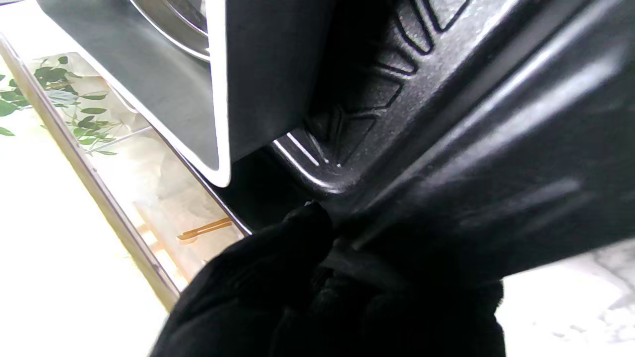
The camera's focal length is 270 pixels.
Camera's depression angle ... 35°
